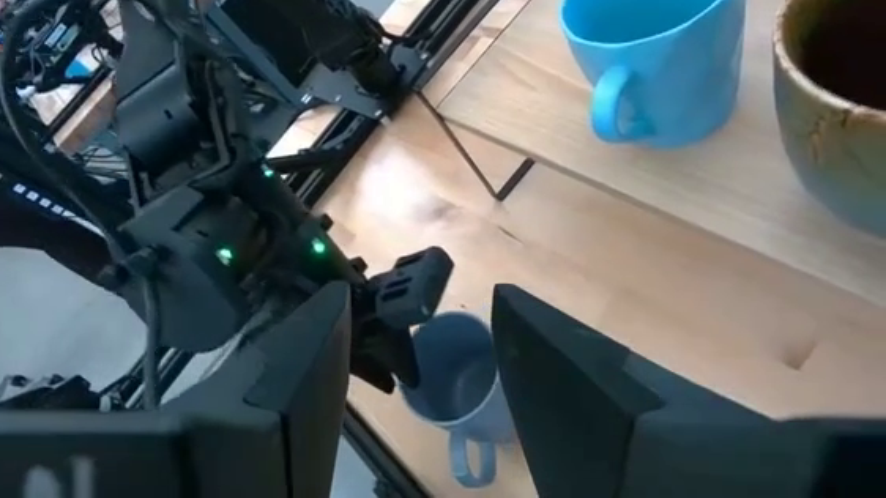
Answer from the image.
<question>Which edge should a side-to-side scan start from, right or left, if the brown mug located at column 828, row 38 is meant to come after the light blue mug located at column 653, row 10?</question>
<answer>Left.</answer>
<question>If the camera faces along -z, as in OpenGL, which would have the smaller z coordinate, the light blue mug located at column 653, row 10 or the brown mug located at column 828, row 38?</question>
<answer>The light blue mug.</answer>
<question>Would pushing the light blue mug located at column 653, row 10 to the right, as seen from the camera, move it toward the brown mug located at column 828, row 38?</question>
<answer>Yes.</answer>
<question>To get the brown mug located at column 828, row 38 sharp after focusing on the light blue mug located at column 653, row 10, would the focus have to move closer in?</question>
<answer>Yes.</answer>
